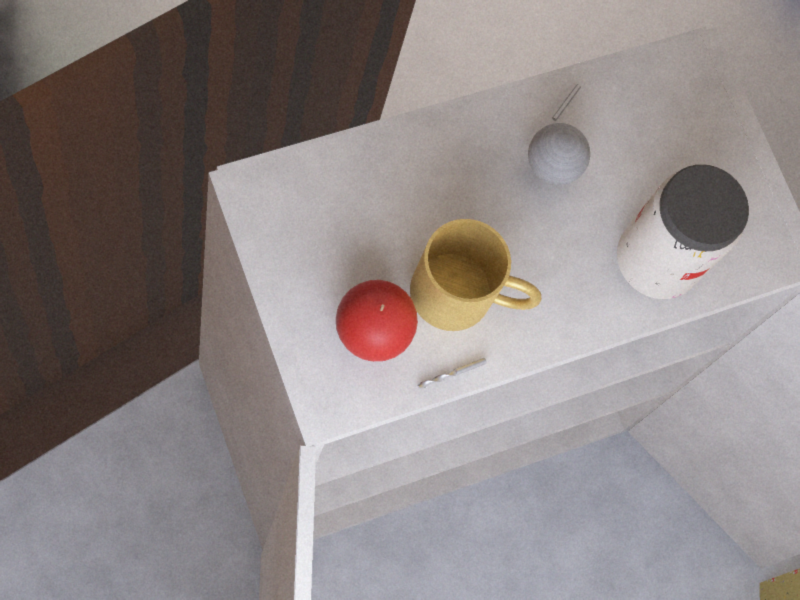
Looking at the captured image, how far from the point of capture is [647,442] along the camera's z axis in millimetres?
2026

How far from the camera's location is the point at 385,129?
1.424 meters

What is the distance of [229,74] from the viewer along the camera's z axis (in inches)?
81.82

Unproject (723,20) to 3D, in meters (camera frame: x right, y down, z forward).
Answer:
(0.686, -0.593, 3.274)

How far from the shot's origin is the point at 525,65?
3177 mm

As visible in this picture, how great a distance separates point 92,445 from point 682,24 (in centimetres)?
180.6

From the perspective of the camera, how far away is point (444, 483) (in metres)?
1.981

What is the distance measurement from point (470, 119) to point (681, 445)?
68.3cm

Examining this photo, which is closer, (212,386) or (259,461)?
(259,461)

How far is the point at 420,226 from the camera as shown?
1400 millimetres

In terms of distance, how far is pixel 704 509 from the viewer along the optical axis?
203.1cm

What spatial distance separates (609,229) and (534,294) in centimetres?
14.3

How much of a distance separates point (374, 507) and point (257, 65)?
0.625 meters

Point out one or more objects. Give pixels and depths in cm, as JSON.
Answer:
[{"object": "jar", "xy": [683, 231], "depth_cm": 128.0}, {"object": "mug", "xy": [466, 274], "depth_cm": 138.8}]

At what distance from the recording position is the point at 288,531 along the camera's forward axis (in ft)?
4.631

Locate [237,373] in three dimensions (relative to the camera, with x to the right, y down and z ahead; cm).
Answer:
(-17.2, 7.8, 163.5)

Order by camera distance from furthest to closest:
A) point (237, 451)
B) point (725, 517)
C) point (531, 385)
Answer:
point (725, 517) > point (237, 451) > point (531, 385)

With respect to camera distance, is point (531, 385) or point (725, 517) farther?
point (725, 517)
